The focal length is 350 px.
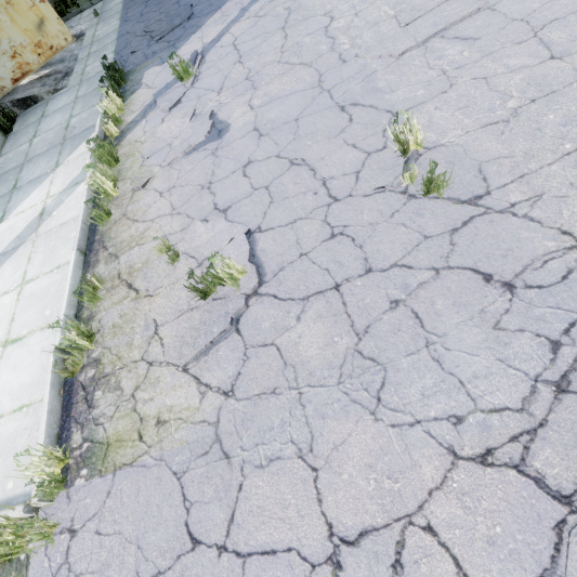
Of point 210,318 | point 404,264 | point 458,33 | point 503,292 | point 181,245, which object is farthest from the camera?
point 458,33

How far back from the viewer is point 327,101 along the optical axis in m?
4.83

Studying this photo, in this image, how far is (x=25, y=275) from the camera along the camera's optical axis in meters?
5.06

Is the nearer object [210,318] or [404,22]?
[210,318]

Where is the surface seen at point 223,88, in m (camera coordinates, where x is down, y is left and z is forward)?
(-3.45, 1.12, 6.18)

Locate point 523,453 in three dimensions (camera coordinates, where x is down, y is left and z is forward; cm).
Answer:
(99, -141, 201)

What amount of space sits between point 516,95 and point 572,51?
0.81 m

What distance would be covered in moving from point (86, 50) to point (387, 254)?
12508 mm

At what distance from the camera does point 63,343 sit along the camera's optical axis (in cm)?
355

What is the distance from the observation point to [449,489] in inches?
80.1

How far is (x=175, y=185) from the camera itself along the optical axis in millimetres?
4988

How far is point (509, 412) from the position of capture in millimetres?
2148

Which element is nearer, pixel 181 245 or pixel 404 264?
pixel 404 264

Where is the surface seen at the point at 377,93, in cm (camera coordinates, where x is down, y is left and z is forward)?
(-248, -114, 453)

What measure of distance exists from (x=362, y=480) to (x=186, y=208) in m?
3.77

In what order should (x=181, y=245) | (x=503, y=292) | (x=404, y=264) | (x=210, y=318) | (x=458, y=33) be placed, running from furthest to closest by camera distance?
(x=458, y=33)
(x=181, y=245)
(x=210, y=318)
(x=404, y=264)
(x=503, y=292)

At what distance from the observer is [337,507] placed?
2.18m

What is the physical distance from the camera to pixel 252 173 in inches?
177

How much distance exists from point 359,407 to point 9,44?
40.5ft

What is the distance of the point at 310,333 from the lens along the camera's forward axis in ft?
9.68

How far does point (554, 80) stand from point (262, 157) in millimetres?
3259

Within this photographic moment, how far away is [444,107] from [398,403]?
336 cm

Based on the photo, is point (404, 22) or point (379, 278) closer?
point (379, 278)
